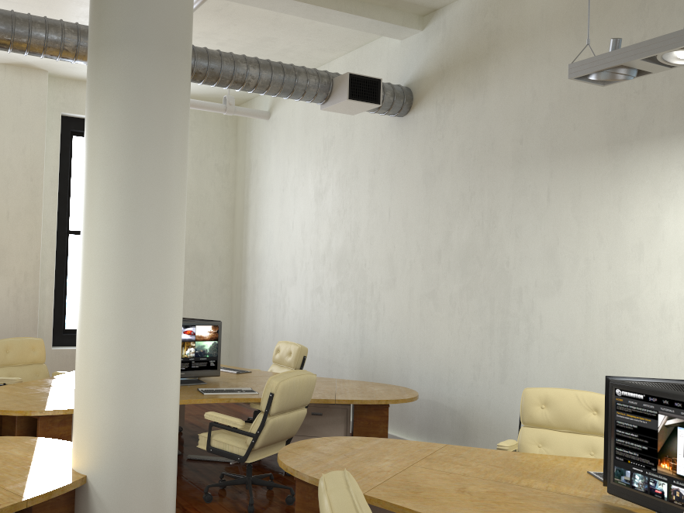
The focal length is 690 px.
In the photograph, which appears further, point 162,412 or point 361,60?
point 361,60

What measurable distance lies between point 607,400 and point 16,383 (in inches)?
174

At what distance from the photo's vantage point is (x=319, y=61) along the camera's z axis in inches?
341

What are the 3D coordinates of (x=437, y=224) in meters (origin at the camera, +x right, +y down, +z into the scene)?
(0.91, -0.31, 6.96)

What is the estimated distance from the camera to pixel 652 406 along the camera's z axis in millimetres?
3091

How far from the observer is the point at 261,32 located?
7.60 metres

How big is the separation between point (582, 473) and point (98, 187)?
9.38 ft

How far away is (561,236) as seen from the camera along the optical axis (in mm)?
5816

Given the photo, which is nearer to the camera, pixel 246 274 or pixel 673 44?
pixel 673 44

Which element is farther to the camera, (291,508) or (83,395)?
(291,508)

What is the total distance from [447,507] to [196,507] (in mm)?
2536

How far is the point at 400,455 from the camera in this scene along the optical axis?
154 inches

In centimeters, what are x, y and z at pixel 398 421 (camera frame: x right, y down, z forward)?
(56, 170, 729)

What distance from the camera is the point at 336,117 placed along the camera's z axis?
847 cm

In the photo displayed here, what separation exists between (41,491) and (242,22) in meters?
5.73

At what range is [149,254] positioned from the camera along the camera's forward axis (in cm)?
311

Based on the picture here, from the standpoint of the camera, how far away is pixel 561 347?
18.9 ft

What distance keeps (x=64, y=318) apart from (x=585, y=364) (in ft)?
22.8

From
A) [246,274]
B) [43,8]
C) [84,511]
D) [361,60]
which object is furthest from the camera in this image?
[246,274]

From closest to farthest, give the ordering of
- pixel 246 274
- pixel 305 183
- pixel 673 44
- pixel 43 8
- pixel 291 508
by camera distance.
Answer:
pixel 673 44
pixel 291 508
pixel 43 8
pixel 305 183
pixel 246 274

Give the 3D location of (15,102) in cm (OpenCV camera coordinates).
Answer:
(-431, -205, 858)

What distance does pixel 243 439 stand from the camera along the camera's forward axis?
5008mm

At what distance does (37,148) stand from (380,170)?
4609 mm
